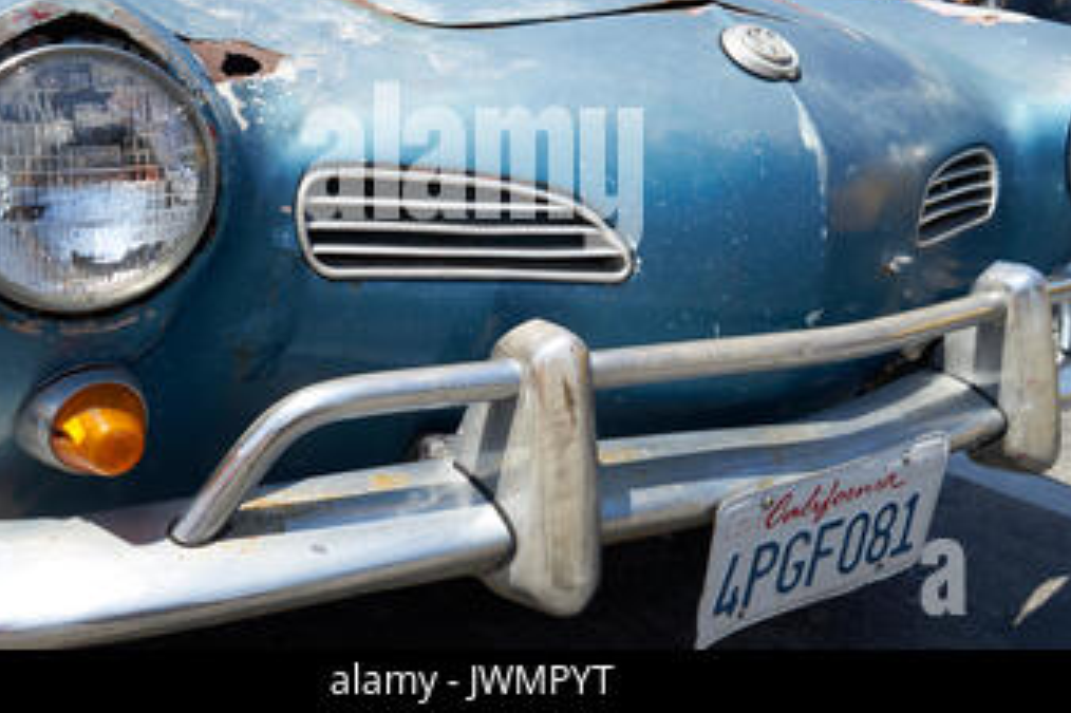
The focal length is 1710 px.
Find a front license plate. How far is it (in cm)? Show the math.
Location: (819, 537)
Endpoints: (701, 600), (945, 467)
Apparent size = sqrt((945 - 701)**2 + (600 - 467)**2) = 278 px
Actual size ~ 28.8 cm
Distance = focal length * actual size / apparent size = 1710 * 28.8 / 278 = 177.2 cm
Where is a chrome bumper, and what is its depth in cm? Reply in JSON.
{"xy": [476, 483], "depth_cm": 161.7}
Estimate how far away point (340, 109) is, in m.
1.67
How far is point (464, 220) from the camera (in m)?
1.68
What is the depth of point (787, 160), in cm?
181.2
